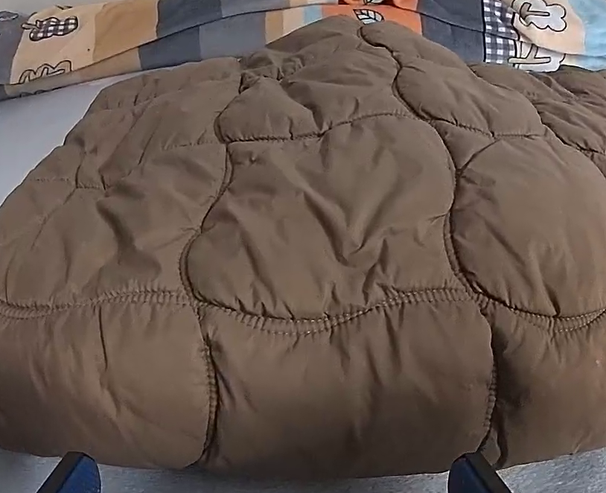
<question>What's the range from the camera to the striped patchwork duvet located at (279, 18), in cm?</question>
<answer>71.1 centimeters</answer>
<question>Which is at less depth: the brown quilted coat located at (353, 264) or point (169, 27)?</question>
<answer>the brown quilted coat located at (353, 264)</answer>
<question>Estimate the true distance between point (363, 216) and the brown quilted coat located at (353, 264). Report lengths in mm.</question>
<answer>20 millimeters</answer>
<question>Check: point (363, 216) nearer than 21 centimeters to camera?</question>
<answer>yes</answer>
